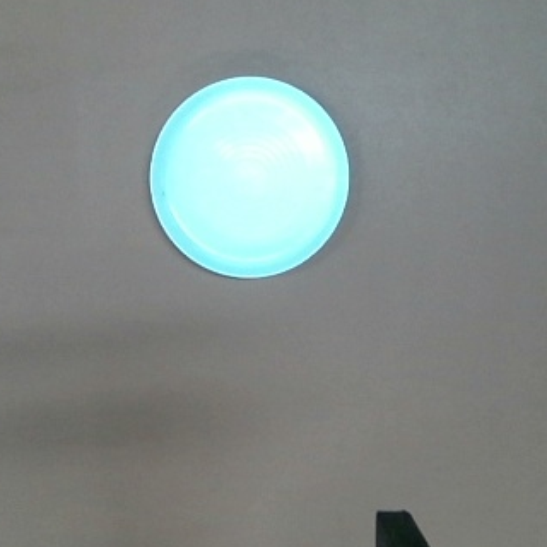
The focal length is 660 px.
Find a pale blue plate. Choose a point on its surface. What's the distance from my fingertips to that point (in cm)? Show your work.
Where the fingertips would meet: at (181, 525), depth ≈ 16.4 cm
Pale blue plate: at (248, 178), depth ≈ 63.1 cm
Forward = object depth - fingertip depth = 63.1 - 16.4 = 46.7 cm
Right of the fingertips ≈ 3.4 cm
Down from the fingertips ≈ -16.1 cm
Total distance = sqrt(forward^2 + right^2 + down^2) = sqrt(46.7^2 + 3.4^2 + (-16.1)^2) = 49.5 cm
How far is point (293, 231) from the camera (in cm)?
63.6
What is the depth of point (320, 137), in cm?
62.2
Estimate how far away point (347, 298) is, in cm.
64.6
